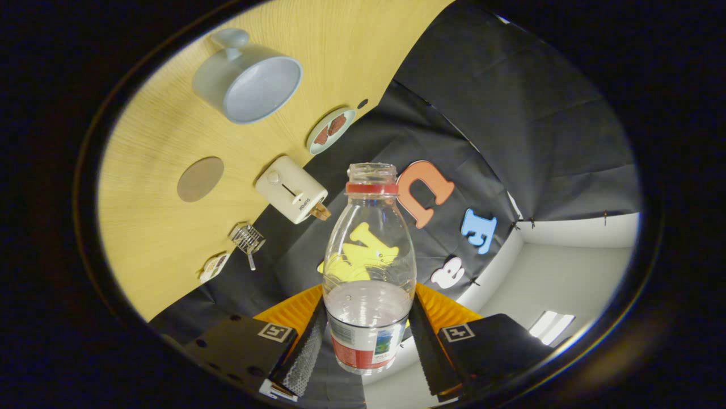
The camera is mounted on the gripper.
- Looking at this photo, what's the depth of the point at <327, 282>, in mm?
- Around 102 millimeters.
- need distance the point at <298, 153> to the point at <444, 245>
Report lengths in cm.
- Around 95.4 centimeters.
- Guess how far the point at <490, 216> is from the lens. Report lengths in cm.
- Around 112.4 centimeters.
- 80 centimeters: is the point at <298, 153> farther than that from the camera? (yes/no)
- No.
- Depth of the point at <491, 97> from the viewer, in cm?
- Around 57.8 centimeters.
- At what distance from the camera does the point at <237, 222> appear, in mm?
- Around 507 millimeters.
